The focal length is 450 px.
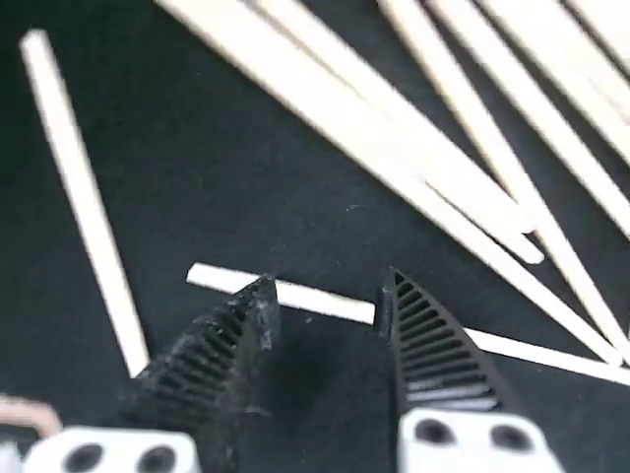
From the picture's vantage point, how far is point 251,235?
0.433ft

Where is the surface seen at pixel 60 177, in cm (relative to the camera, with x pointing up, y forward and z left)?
(1.3, 11.8, 6.5)

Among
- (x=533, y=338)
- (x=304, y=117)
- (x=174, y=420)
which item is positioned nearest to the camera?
(x=174, y=420)

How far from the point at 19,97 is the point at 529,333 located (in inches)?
6.94

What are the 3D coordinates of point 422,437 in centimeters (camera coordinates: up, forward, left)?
(-3.6, 7.7, -2.0)

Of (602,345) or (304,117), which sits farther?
(602,345)

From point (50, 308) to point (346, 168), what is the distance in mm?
94

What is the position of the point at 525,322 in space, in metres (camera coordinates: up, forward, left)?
(-0.034, 0.163, -0.078)

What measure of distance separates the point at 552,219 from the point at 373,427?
9.7 centimetres

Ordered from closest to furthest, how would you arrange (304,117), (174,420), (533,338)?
(174,420), (304,117), (533,338)

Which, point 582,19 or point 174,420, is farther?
point 582,19

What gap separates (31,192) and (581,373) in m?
0.201

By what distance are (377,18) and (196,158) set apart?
62 mm

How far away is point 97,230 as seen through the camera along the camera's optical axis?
0.404 ft

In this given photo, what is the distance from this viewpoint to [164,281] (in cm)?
13.1

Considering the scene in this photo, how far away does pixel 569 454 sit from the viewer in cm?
19.1

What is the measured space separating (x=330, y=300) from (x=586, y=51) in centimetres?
10.8

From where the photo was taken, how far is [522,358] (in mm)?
168

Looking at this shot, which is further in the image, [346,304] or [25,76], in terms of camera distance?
[346,304]

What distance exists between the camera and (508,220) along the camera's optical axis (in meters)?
0.148

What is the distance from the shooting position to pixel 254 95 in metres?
0.120

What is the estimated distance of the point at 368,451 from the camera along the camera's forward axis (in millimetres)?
167

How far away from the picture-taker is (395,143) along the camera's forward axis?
13.2cm
